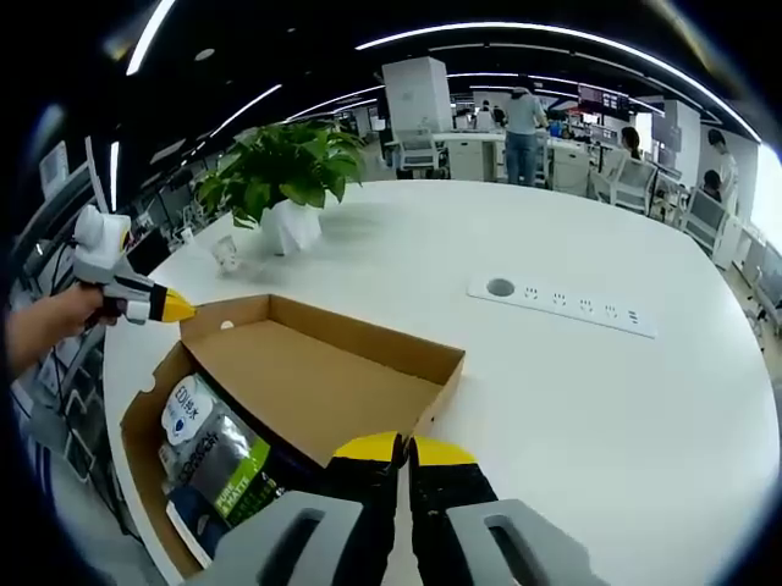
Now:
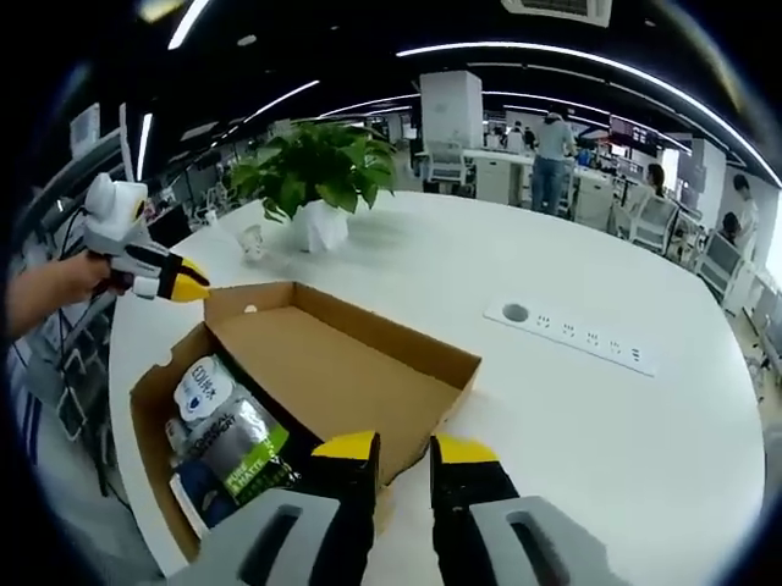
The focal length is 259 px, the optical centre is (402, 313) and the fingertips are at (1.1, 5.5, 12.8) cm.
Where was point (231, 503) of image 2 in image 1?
[223, 525]
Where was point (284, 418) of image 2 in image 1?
[263, 431]
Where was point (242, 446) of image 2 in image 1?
[227, 464]
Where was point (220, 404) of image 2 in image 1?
[202, 423]
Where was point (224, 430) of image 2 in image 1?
[208, 450]
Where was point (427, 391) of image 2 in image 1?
[408, 390]
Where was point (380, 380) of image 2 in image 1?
[360, 379]
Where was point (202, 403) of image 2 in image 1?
[186, 424]
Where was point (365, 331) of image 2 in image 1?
[343, 337]
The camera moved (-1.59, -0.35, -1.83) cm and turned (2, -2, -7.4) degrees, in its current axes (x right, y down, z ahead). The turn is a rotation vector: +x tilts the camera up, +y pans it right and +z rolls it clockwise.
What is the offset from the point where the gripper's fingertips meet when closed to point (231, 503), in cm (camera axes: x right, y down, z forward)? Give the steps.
Match in image 1: (223, 525)
Lens distortion: too large to triangulate
Depth: about 12.0 cm
Right of the camera: about -12.8 cm
Down from the camera: about 14.1 cm
Offset = (right, down, depth) - fingertips = (-12.8, 14.1, 12.0) - (1.1, 5.5, 12.8) = (-13.9, 8.6, -0.8) cm
Between the fingers? no
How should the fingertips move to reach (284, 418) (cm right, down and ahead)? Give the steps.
Match in image 1: (263, 431)
Lens distortion: too large to triangulate
Depth: about 17.9 cm
Right of the camera: about -9.5 cm
Down from the camera: about 8.3 cm
Offset = (right, down, depth) - fingertips = (-9.5, 8.3, 17.9) - (1.1, 5.5, 12.8) = (-10.6, 2.8, 5.1) cm
Between the fingers? no
